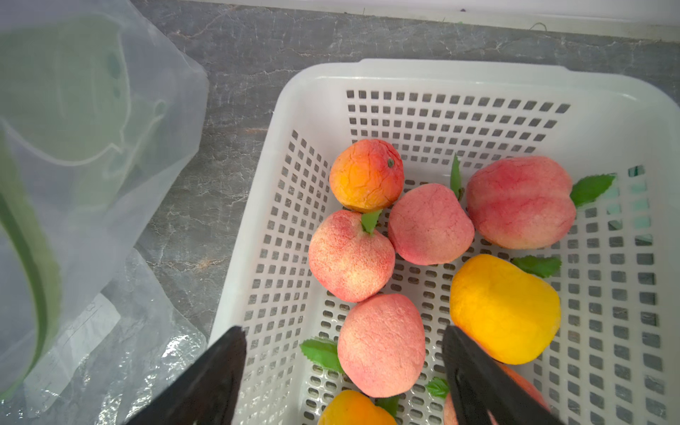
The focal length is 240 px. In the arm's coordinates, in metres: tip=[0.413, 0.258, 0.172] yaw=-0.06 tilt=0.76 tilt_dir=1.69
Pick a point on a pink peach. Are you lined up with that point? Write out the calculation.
Pink peach: pixel (380, 346)
Spot straight below the gripper: (363, 313)
Gap right in the picture ≈ 0.012 m
Gap up in the picture ≈ -0.018 m
Picture right, in the arm's axes = (cos(yaw), sin(yaw)) = (cos(-0.06), sin(-0.06)) = (0.998, -0.060)
Picture up, in the arm's axes = (-sin(yaw), cos(yaw)) = (0.060, 0.998)
Move = gap right * picture right + gap up * picture up = 0.012 * (0.998, -0.060) + (-0.018) * (0.060, 0.998) = (0.011, -0.019) m
Goal = tip + move = (0.413, 0.258) + (0.011, -0.019) = (0.424, 0.239) m
Distance to move = sqrt(0.011^2 + (-0.019)^2) = 0.022 m
Lined up (within 0.02 m)? 0.022 >= 0.02, so no
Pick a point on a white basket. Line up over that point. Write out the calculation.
White basket: pixel (404, 74)
Spot straight below the gripper: (363, 313)
Gap right in the picture ≈ 0.037 m
Gap up in the picture ≈ 0.163 m
Picture right, in the arm's axes = (cos(yaw), sin(yaw)) = (cos(-0.06), sin(-0.06)) = (0.998, -0.060)
Picture up, in the arm's axes = (-sin(yaw), cos(yaw)) = (0.060, 0.998)
Move = gap right * picture right + gap up * picture up = 0.037 * (0.998, -0.060) + 0.163 * (0.060, 0.998) = (0.047, 0.160) m
Goal = tip + move = (0.413, 0.258) + (0.047, 0.160) = (0.460, 0.418) m
Distance to move = sqrt(0.047^2 + 0.160^2) = 0.167 m
Lined up before the move (within 0.02 m)? 0.167 >= 0.02, so no
